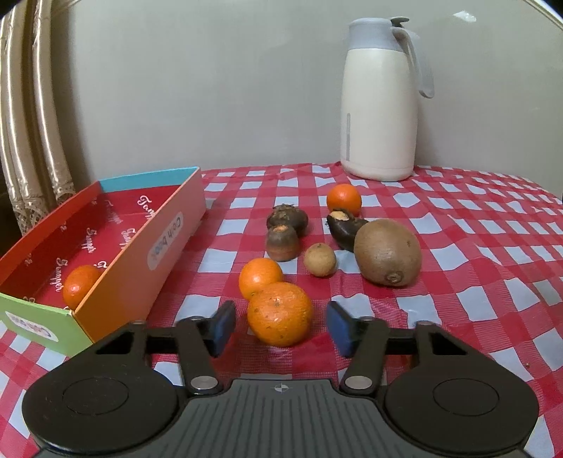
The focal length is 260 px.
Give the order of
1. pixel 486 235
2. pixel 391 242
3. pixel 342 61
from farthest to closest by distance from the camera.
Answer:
pixel 342 61
pixel 486 235
pixel 391 242

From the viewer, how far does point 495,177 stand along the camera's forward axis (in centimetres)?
42.3

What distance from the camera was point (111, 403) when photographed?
44 mm

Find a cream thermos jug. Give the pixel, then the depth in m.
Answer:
(382, 102), 0.323 m

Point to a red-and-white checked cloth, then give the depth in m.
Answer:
(475, 264), 0.192 m

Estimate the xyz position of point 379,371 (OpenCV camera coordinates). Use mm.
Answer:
(28, 37, 65)

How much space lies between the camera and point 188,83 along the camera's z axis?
0.434 m

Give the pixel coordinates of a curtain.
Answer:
(28,123)

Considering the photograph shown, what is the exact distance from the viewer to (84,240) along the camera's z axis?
273 millimetres

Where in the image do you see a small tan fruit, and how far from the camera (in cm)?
[319,260], 20.0 cm

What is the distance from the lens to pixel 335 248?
243 mm

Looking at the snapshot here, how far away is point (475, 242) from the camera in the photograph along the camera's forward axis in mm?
234

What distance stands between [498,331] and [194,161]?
1.876 ft

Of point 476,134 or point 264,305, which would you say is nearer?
point 264,305

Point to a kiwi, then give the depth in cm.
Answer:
(387, 252), 17.5 cm

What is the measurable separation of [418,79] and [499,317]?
29.9 cm

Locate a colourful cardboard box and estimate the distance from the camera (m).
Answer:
[141, 247], 0.170 m

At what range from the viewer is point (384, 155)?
14.33 inches

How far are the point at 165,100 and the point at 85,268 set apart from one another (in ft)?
1.433

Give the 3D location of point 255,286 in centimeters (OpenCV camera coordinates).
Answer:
(-1.7, 2.9, 17.2)

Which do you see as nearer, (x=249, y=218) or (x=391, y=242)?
(x=391, y=242)

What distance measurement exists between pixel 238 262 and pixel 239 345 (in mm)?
90

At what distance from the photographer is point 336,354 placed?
147mm
